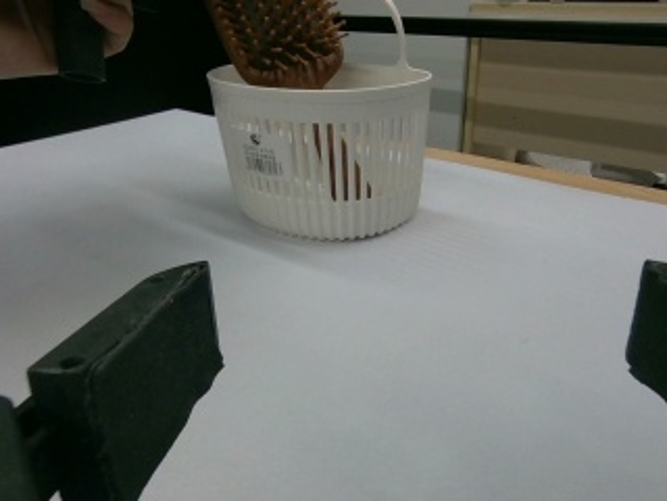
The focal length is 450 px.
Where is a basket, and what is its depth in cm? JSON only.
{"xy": [324, 147], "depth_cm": 27.6}
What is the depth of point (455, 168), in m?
0.45
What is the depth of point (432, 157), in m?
0.51
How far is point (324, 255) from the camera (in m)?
0.30
